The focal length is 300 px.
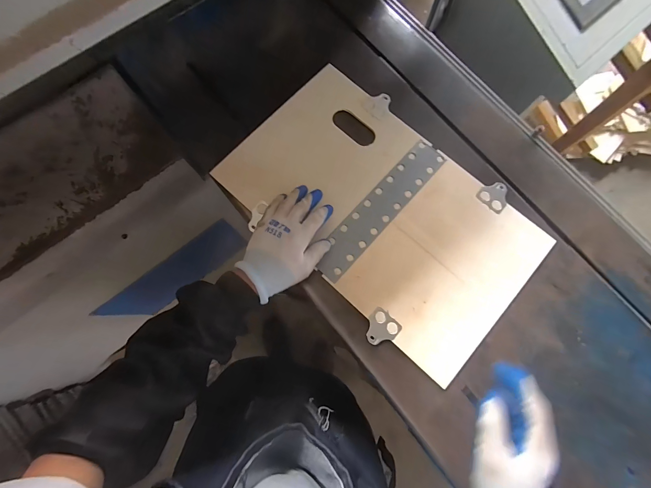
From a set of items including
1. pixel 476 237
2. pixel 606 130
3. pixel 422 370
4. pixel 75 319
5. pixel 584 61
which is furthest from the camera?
pixel 606 130

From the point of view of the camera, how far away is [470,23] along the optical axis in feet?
2.504

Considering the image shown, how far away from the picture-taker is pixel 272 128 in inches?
20.56

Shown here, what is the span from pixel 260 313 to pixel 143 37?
3.572 feet

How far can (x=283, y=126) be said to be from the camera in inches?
20.70

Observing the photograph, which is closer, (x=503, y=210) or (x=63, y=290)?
(x=503, y=210)

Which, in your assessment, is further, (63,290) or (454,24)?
(454,24)

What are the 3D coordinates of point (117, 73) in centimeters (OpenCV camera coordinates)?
(-40.1, -33.0, 57.5)

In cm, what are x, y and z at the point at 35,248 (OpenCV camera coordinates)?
(-49.2, 0.8, 50.6)

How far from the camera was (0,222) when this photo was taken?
0.499m

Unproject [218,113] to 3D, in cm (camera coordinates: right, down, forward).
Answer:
(-20.0, -24.6, 56.0)

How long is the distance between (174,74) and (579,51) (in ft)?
2.964

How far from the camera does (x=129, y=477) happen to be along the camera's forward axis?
1.029 feet

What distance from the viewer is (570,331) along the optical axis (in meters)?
0.472

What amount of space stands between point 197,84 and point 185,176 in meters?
0.176

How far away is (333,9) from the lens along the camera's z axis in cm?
59.0

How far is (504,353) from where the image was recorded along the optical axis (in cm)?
45.9

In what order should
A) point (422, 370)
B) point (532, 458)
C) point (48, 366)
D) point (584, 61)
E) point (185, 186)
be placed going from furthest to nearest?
point (48, 366), point (584, 61), point (185, 186), point (422, 370), point (532, 458)

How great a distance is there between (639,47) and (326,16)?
115.0 centimetres

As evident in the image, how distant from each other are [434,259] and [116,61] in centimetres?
70.1

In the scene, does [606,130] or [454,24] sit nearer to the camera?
[454,24]

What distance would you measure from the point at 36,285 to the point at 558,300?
91.2cm

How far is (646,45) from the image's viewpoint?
3.233ft
